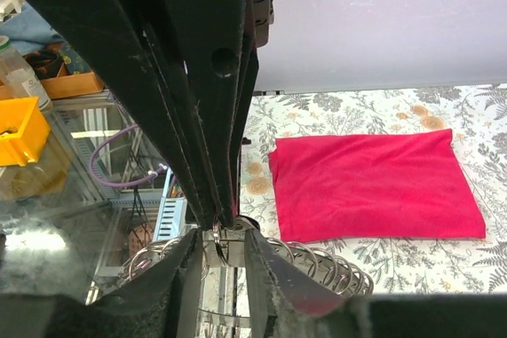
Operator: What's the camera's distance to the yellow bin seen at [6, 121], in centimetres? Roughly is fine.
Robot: Approximately 72 centimetres.
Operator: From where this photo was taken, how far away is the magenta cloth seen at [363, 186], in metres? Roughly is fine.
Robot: The depth is 0.55 metres.
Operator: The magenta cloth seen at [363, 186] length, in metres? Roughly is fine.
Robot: Around 0.29 metres long.
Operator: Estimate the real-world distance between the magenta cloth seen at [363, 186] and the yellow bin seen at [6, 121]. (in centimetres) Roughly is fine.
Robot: Just about 71 centimetres.
